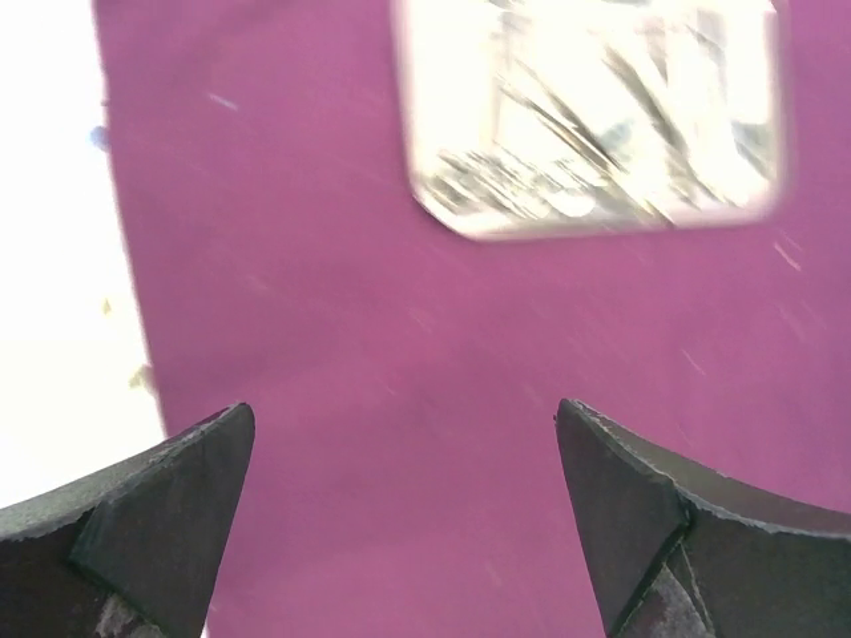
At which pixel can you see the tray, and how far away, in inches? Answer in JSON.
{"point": [597, 226], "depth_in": 12.7}
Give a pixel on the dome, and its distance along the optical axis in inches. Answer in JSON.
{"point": null, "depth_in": null}
